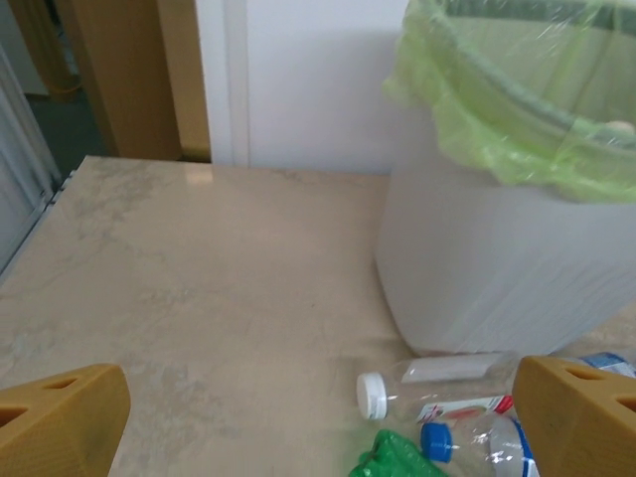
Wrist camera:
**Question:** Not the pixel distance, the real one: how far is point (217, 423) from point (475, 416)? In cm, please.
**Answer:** The distance is about 23.6 cm.

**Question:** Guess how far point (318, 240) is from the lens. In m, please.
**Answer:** 0.530 m from the camera.

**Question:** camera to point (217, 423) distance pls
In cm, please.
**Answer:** About 35.7 cm from the camera.

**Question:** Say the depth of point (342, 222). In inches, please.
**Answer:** Depth: 22.1 in.

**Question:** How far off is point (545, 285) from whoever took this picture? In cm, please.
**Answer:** Roughly 28.8 cm from the viewpoint.

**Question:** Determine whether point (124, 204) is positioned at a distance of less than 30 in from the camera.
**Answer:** Yep.

